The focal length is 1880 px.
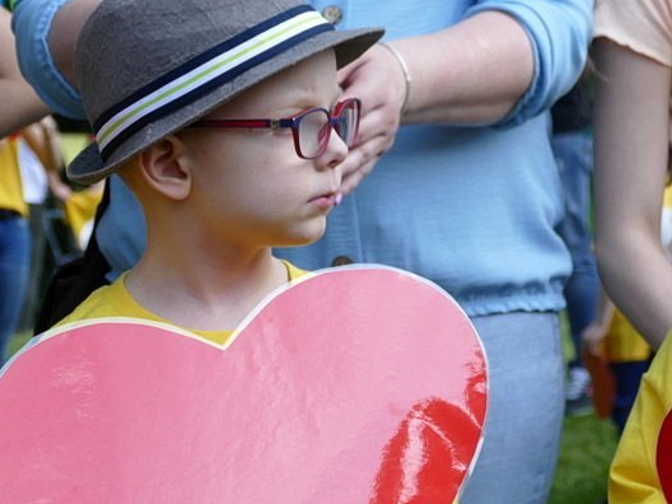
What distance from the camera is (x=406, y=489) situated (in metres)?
2.13

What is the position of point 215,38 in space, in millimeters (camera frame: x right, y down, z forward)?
(-133, -237, 2119)

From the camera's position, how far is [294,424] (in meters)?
2.14

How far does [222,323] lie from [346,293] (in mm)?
157

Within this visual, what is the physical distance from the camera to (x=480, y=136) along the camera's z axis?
2471 mm

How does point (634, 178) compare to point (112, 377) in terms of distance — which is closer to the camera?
point (112, 377)

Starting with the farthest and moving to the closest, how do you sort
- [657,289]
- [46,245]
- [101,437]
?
[46,245] → [657,289] → [101,437]

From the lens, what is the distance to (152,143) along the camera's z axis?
2.12 meters

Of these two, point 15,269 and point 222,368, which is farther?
point 15,269

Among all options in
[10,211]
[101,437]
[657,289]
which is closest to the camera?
[101,437]

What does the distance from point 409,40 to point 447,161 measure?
0.25 meters

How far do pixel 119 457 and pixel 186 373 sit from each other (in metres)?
0.12

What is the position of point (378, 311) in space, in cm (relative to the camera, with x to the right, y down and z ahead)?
(5, 7, 218)

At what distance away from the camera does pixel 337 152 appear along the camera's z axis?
2.12m

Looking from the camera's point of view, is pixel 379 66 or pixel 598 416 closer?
pixel 379 66

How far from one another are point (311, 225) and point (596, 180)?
2.29 ft

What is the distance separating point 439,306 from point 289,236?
20cm

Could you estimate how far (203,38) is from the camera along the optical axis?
212cm

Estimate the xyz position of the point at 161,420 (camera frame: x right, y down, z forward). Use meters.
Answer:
(-0.19, 0.19, 2.10)

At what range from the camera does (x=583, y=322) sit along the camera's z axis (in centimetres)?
921

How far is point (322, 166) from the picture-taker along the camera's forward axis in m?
2.12

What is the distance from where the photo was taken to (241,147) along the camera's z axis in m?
2.14

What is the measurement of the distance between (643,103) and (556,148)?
6620 millimetres
